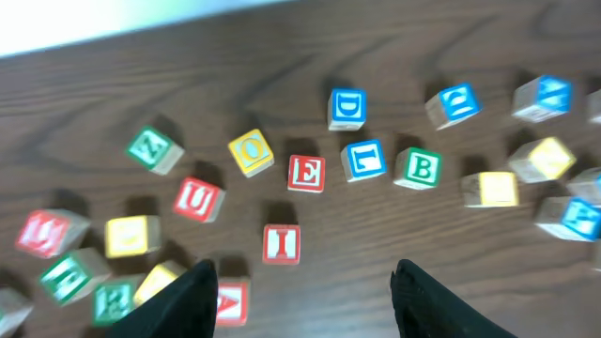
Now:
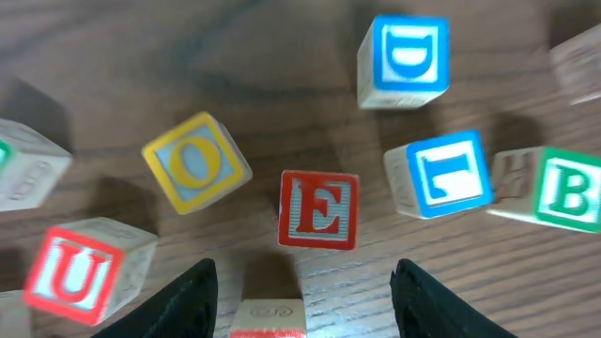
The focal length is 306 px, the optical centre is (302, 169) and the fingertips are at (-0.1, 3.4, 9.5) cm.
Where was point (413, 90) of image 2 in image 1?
[350, 121]
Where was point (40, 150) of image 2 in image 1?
[176, 145]
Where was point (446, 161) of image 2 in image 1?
[365, 153]
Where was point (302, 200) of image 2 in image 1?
[299, 168]
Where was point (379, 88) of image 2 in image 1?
[335, 120]
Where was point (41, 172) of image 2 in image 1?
[174, 156]
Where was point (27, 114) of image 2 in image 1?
[162, 129]
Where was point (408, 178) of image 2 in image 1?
[348, 160]
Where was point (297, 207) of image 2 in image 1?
[296, 171]
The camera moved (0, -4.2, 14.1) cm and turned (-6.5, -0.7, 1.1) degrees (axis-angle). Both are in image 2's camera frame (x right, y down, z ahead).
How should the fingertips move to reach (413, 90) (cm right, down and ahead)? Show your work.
Match in image 1: (350, 121)
Lens distortion: small
Corrected for the turn = (350, 121) rotated by (6.5, 0.7, -1.1) degrees = (354, 84)
Parallax in x = 354 − 413 = -59 px
Pixels from centre = 354 − 302 = 52 px
Depth = (focal length × move right − pixels from centre × move ahead) / parallax = (306 × 0 − 52 × 14.1) / (-59) = (0 − 733.2) / (-59) = -733.2 / (-59) = 12.4 cm
Right of the camera = (x − centre x) × depth / focal length = (413 − 302) × 12.4 / 306 = 4.5 cm
Down from the camera = (y − centre y) × depth / focal length = (90 − 169) × 12.4 / 306 = -3.2 cm
From the fingertips = (right, down, depth) − fingertips = (4.5, -3.2, 12.4) − (-0.1, 3.4, 9.5) = (4.6, -6.6, 2.9) cm
Would the fingertips close on that exact spot? no
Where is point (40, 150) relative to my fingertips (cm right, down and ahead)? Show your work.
Match in image 1: (176, 145)
Lens distortion: small
Corrected for the turn = (176, 145) rotated by (6.5, 0.7, -1.1) degrees = (178, 112)
Parallax in x = 178 − 40 = 138 px
Pixels from centre = 178 − 302 = -124 px
Depth = (focal length × move right − pixels from centre × move ahead) / parallax = (306 × 0 − (-124) × 14.1) / 138 = (0 − (-1748.4)) / 138 = 1748.4 / 138 = 12.7 cm
Right of the camera = (x − centre x) × depth / focal length = (40 − 302) × 12.7 / 306 = -10.9 cm
Down from the camera = (y − centre y) × depth / focal length = (150 − 169) × 12.7 / 306 = -0.8 cm
From the fingertips = (right, down, depth) − fingertips = (-10.9, -0.8, 12.7) − (-0.1, 3.4, 9.5) = (-10.8, -4.2, 3.2) cm
Would the fingertips close on that exact spot? no
